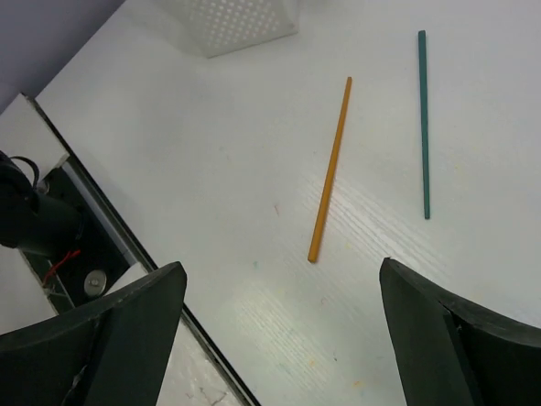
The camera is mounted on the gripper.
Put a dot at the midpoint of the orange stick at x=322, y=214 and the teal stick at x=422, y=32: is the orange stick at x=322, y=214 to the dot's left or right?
Left.
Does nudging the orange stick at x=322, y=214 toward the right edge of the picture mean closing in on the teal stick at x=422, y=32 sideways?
Yes.
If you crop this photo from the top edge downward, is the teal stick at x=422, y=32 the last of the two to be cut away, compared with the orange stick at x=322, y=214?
No.
